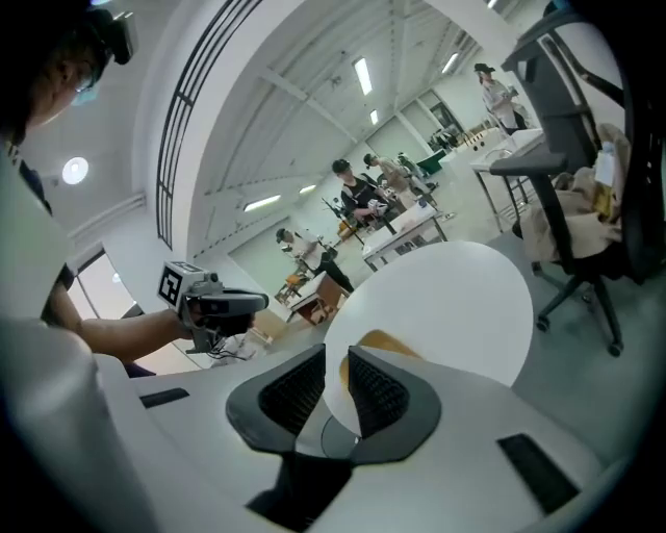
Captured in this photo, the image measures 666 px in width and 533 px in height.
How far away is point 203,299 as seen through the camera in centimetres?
20.8

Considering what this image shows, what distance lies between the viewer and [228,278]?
138.36 inches

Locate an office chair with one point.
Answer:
(583,156)

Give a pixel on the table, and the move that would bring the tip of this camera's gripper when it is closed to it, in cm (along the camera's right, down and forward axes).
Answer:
(447, 303), offset (23.0, 1.3, 16.0)

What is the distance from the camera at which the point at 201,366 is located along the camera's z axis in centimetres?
218.3

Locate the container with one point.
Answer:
(380,340)

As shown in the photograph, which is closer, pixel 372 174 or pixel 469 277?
pixel 469 277

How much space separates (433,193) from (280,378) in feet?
15.47

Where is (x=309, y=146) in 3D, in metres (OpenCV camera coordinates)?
(-0.591, -2.984, 3.211)

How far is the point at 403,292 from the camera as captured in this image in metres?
0.40

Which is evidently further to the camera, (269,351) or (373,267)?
(269,351)

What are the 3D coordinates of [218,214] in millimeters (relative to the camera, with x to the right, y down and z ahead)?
(-2329, -1101, 2652)

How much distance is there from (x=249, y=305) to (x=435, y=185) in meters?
5.07

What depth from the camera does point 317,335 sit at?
1902 millimetres

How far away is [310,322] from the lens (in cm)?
219.2

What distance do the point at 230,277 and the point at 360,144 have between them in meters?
6.14

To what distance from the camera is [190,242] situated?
6.911 feet

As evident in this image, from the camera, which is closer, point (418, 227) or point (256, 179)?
point (418, 227)

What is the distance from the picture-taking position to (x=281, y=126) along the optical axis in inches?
77.58

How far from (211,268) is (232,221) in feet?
4.14
